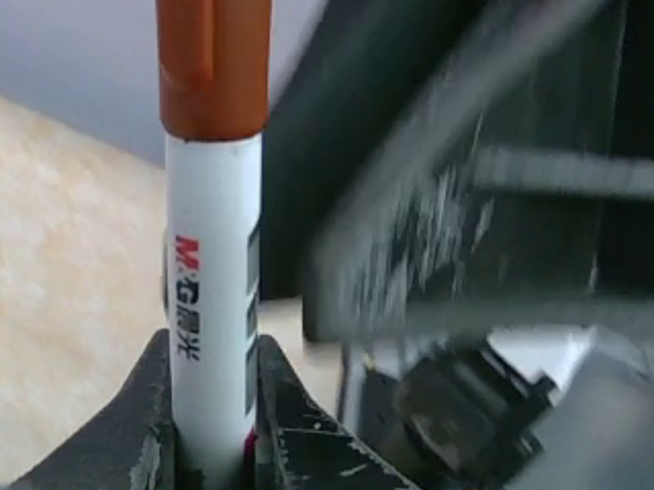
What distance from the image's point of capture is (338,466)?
86mm

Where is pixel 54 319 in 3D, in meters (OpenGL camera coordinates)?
(-0.195, -0.053, -0.552)

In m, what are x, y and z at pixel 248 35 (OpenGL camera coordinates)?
(-0.007, 0.019, -0.072)

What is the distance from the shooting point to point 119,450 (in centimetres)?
8.8

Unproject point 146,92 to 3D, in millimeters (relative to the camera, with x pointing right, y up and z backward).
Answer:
(-173, 146, -749)

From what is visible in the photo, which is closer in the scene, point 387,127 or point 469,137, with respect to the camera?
point 469,137

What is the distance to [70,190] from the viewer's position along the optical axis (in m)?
0.656

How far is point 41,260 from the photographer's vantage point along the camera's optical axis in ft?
1.921

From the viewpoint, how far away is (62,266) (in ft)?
1.943

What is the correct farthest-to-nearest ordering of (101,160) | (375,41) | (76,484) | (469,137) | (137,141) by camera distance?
(137,141) → (101,160) → (375,41) → (469,137) → (76,484)

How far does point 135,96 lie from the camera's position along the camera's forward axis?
2.469 ft

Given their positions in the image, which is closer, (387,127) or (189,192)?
(189,192)

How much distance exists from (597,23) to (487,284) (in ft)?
0.159

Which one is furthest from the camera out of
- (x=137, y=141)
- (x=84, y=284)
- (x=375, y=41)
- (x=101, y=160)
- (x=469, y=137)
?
(x=137, y=141)

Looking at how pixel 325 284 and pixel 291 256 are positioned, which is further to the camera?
pixel 291 256

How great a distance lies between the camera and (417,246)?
0.338 feet

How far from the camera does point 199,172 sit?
0.077m

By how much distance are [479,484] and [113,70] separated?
0.490m

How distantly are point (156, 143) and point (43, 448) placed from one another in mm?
379

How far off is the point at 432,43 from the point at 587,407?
669 mm

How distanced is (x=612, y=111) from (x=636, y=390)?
72.9 centimetres

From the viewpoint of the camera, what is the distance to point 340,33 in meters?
0.136

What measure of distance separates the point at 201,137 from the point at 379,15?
0.071m
